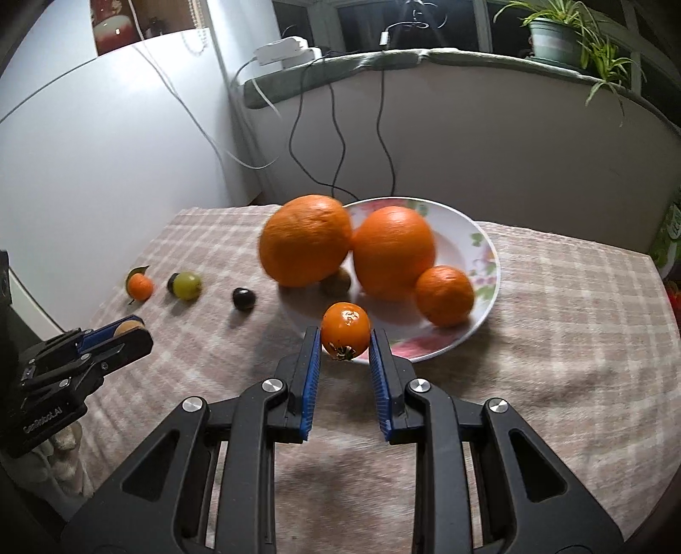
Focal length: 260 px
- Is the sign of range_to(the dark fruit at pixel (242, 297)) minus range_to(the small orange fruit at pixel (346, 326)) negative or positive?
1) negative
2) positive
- 2)
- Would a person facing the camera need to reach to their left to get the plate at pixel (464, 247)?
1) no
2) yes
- 2)
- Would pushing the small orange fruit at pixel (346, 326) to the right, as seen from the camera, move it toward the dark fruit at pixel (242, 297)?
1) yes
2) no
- 2)
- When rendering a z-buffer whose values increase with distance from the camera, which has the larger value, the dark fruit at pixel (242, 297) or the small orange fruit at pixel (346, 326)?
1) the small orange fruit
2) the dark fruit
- 2)
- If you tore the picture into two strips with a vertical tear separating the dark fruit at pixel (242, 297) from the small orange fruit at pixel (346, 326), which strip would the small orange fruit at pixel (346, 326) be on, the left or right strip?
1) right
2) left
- 1)
